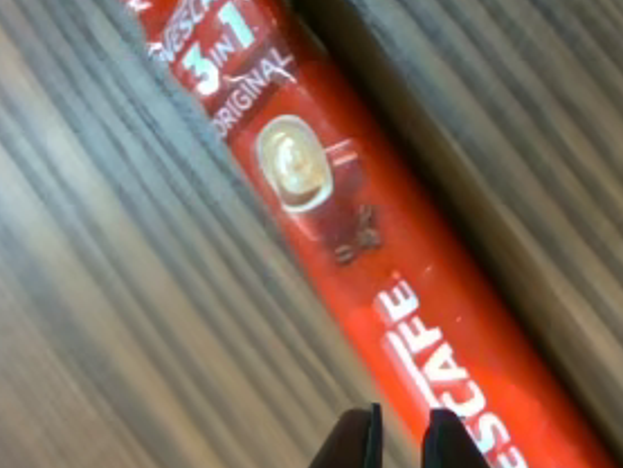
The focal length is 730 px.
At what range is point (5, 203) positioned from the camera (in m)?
0.19

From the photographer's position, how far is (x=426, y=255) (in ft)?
0.38

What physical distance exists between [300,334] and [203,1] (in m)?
0.07

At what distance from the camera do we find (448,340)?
0.12 metres

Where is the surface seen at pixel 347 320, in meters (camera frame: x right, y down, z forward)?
(0.007, 0.015, 0.130)

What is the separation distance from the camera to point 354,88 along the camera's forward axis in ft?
0.40

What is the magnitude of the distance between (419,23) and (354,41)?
12mm

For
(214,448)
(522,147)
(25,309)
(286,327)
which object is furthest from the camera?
(25,309)

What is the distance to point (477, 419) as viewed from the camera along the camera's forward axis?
11.9cm

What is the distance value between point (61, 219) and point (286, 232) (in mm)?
70

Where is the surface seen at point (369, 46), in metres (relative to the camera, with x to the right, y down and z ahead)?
(0.010, -0.031, 0.118)

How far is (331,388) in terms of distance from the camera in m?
0.15

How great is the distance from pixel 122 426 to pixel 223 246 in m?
0.07

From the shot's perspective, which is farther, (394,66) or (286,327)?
(286,327)

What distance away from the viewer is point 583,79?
0.329ft

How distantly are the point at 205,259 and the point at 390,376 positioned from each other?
49 millimetres

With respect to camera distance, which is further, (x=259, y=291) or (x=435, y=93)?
(x=259, y=291)

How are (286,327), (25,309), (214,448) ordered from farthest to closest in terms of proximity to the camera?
(25,309) > (214,448) > (286,327)

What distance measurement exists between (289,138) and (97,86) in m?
0.06

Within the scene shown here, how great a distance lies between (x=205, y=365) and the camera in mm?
165

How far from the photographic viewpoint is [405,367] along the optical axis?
0.406 feet

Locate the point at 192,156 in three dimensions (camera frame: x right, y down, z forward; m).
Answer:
(-0.023, -0.016, 0.148)

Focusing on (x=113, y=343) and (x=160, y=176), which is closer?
(x=160, y=176)
